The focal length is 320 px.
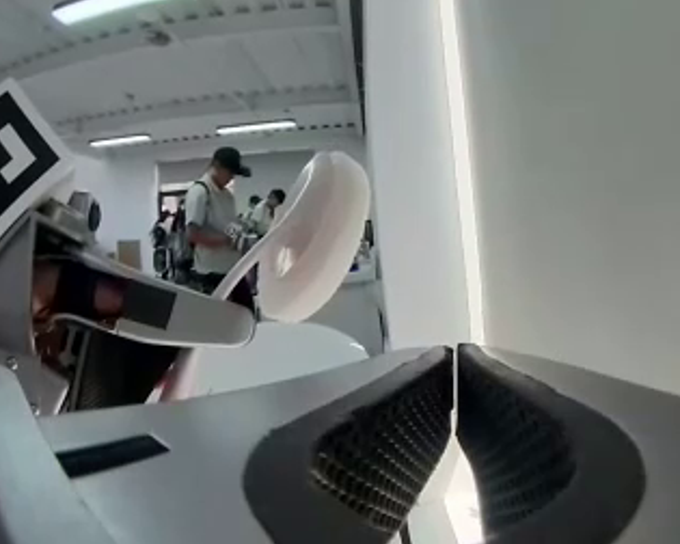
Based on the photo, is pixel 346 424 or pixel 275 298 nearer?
pixel 346 424

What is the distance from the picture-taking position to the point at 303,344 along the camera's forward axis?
1186mm

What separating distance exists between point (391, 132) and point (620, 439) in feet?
1.948

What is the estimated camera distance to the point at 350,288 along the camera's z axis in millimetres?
1820

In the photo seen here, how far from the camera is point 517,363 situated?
0.087 m

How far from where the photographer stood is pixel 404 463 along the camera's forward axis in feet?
0.304

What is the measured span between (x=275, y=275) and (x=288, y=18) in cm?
323.5

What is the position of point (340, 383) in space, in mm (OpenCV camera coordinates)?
(-1, 30, 90)

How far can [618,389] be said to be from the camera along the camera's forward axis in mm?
62

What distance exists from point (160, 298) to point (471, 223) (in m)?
0.521

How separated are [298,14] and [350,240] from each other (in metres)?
3.236

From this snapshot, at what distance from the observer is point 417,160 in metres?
0.566

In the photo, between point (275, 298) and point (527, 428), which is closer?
point (527, 428)

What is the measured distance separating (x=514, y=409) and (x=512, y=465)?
0.057 ft

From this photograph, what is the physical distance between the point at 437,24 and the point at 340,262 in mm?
584

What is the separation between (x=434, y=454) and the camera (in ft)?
0.345

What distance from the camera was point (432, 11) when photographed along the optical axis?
0.504 metres

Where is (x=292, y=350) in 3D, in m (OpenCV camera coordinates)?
(-0.162, 0.265, 1.165)

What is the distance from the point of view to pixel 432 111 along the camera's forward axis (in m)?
0.545

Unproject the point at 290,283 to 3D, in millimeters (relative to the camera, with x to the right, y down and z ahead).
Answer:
(-35, 9, 241)
